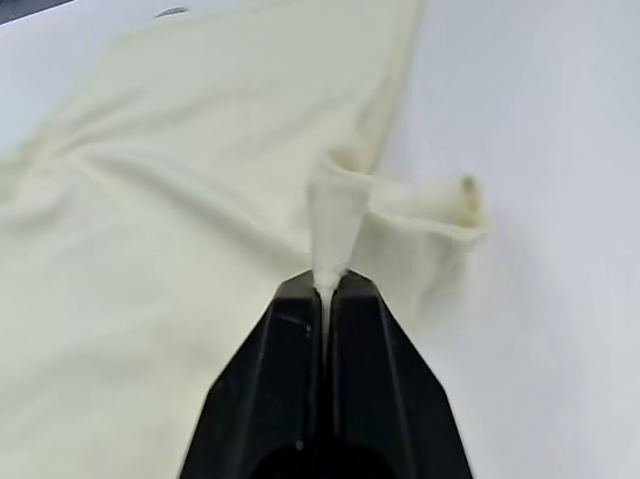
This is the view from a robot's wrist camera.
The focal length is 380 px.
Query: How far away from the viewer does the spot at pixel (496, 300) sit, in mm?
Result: Close to 134 mm.
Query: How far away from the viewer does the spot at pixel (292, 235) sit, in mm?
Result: Close to 175 mm.
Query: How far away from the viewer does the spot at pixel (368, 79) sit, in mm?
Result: Close to 234 mm.
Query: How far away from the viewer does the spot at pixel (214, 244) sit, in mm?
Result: Close to 192 mm.
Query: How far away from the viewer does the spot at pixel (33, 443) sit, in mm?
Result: Close to 160 mm.
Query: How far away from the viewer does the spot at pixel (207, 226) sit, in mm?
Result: Close to 201 mm.
